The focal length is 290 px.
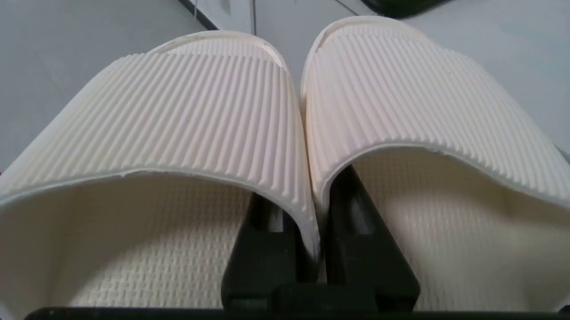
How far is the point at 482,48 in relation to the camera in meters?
0.32

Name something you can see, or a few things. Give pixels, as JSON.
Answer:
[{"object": "ribbed uppers", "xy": [205, 124]}]

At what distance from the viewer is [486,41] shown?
32.0 centimetres
